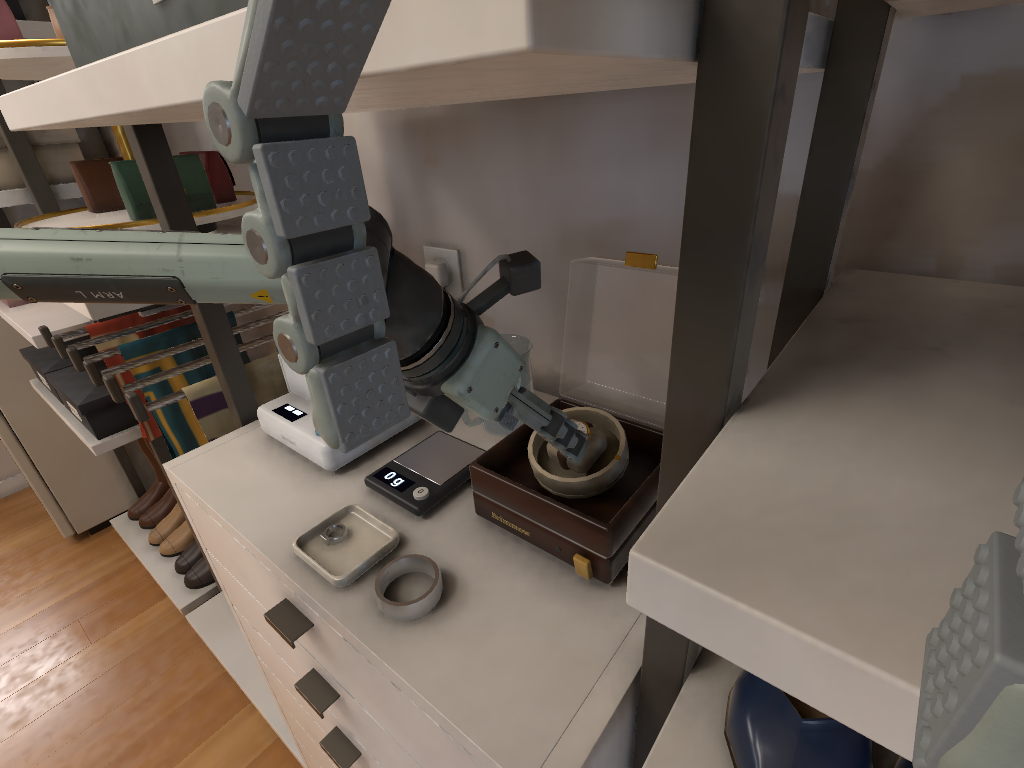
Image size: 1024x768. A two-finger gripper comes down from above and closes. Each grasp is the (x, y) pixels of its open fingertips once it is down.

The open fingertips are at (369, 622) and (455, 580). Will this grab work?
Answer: Yes

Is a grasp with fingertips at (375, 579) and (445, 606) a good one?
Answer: Yes

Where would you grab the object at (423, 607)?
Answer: [[364, 606], [451, 578]]

